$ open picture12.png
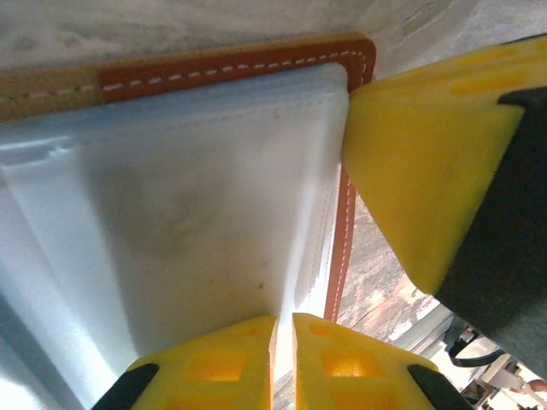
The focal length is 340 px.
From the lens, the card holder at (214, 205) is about 6.5cm away.
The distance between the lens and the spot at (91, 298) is 6.2cm.
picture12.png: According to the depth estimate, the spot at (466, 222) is 5.0cm from the camera.
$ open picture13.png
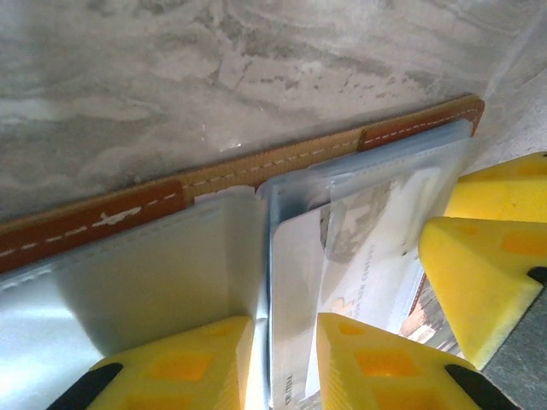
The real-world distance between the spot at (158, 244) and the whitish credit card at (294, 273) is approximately 3.6cm.
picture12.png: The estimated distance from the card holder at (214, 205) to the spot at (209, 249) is 1.1cm.
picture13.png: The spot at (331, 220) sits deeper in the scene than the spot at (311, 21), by 2.2cm.
